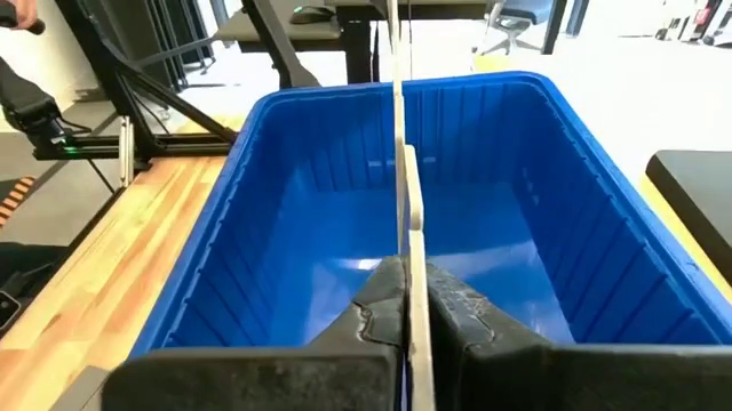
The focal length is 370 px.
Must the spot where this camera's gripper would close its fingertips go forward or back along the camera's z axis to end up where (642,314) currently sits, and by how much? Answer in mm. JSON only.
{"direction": "forward", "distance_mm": 222}

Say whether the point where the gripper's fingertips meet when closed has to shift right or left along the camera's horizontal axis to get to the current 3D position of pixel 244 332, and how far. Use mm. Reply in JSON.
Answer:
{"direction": "left", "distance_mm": 156}

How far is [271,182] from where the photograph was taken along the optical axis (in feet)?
1.847

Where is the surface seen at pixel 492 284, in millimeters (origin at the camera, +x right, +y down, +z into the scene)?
(171, 109, 521)

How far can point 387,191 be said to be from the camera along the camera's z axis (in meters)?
0.681

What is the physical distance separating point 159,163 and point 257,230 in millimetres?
500

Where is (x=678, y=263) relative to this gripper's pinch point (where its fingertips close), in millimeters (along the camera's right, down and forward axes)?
(237, 26, 186)

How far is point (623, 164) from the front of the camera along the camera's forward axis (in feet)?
2.502

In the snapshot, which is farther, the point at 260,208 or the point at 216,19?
the point at 216,19

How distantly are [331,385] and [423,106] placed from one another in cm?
59.2

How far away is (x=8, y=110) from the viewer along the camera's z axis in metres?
0.839

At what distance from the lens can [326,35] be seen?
3.368 feet

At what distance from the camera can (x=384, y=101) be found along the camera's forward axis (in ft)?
1.918

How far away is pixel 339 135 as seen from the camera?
2.043ft

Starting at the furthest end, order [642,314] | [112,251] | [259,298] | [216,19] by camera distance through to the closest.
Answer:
[216,19], [112,251], [259,298], [642,314]

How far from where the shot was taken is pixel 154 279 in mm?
598

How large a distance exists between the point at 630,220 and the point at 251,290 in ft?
1.376

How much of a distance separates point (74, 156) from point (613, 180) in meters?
1.109

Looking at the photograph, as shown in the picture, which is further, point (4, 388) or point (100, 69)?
point (100, 69)

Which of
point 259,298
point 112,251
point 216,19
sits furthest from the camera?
point 216,19

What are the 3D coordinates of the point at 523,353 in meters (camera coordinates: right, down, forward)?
(0.017, 0.016, 0.040)

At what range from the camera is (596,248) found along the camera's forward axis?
1.322 feet

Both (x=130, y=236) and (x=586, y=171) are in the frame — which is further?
(x=130, y=236)

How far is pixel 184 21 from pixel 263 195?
370.5cm

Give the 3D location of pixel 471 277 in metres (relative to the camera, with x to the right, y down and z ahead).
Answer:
(0.144, 0.101, 0.531)

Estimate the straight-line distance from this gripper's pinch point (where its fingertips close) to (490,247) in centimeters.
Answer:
49.4

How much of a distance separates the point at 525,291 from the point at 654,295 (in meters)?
0.199
